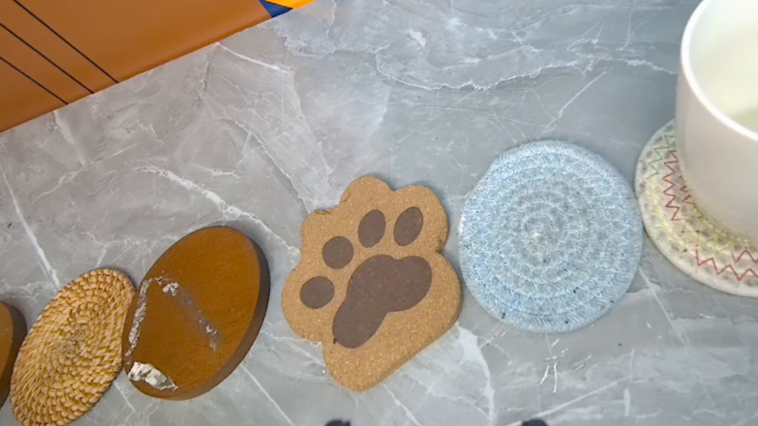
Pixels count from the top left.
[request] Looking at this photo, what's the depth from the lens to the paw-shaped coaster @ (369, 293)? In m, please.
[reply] 0.295 metres
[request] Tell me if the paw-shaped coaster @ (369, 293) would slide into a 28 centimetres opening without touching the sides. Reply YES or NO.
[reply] YES
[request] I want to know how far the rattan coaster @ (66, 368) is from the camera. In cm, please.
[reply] 34.6 centimetres
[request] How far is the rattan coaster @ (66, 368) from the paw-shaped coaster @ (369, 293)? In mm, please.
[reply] 237 millimetres
